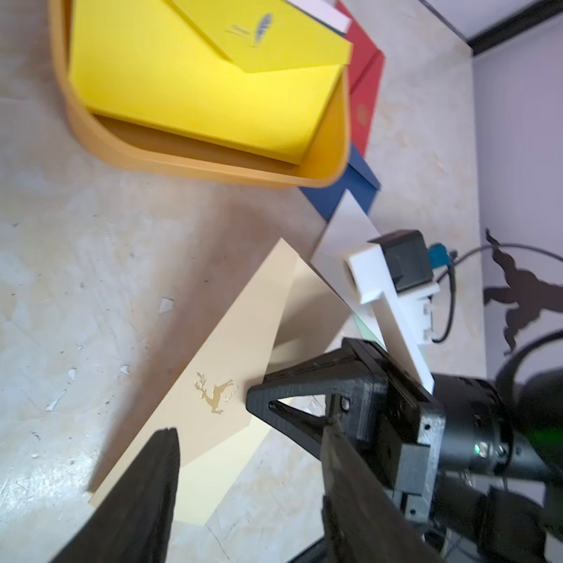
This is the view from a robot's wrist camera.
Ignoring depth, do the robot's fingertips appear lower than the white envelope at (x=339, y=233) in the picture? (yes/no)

Yes.

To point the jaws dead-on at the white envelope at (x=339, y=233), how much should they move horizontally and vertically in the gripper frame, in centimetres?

Aligning the claw with the white envelope at (x=339, y=233) in the gripper's own frame takes 12.0 cm to the right and 5.0 cm down.

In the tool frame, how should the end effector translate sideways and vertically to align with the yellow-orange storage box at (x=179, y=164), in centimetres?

The gripper should go 4.1 cm to the left and 5.3 cm up.

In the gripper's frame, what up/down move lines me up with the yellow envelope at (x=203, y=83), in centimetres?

The gripper's vertical error to the yellow envelope at (x=203, y=83), expressed in its own frame, is 9.9 cm up.

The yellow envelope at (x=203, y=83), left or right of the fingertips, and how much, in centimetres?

Best guess: 3.0 cm to the left.

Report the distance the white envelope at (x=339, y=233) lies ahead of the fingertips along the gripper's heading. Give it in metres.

Approximately 0.305 m.

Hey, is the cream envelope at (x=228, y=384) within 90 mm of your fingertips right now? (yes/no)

no

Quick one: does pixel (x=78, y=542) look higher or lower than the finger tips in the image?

Pixel (x=78, y=542) is lower in the image.

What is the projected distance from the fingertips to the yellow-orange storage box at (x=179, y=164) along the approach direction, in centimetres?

14.8 cm more.

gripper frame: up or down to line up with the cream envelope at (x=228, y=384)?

In gripper coordinates, pointing straight at the cream envelope at (x=228, y=384) requires the gripper to move down.

